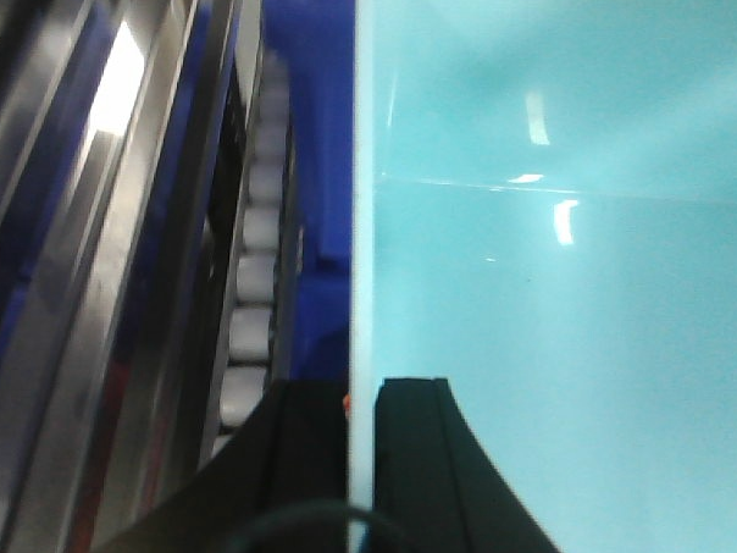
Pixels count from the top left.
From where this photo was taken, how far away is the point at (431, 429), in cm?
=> roughly 9.4 cm
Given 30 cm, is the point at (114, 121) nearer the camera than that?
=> no
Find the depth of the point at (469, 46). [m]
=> roughly 0.207 m
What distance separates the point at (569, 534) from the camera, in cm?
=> roughly 20.9 cm
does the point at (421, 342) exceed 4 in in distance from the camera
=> yes
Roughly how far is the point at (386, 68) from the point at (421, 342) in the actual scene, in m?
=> roughly 0.099 m
